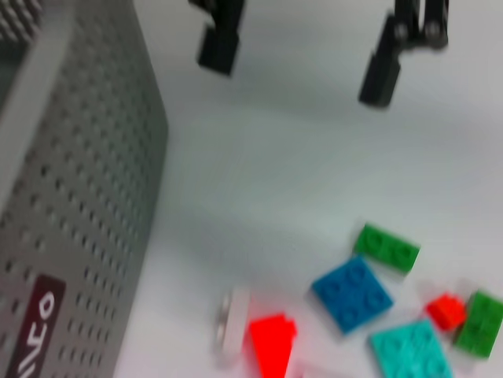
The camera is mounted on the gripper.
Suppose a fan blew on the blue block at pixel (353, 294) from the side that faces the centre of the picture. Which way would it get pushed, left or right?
right
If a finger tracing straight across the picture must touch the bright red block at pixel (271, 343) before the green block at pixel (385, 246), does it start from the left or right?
left
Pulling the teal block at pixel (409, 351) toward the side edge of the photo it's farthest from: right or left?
left
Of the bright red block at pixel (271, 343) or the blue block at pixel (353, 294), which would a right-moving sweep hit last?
the blue block
